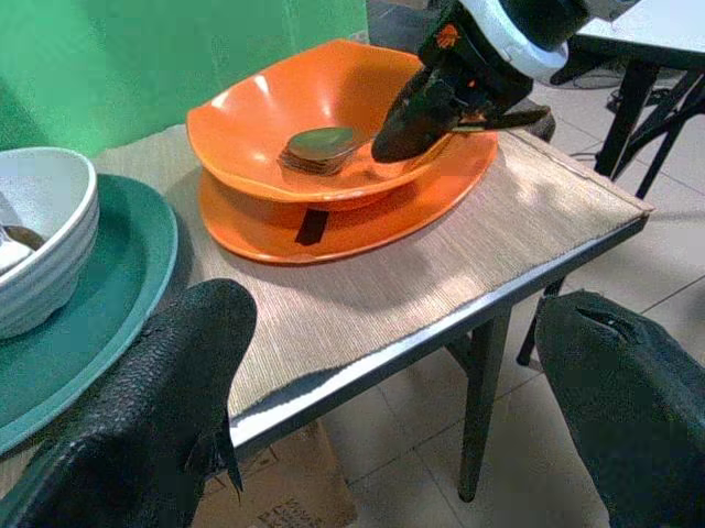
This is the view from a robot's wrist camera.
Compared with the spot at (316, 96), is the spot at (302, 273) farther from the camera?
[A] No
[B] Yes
A

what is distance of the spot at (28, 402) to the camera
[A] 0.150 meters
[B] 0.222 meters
B

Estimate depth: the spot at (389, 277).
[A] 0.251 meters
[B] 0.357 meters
A

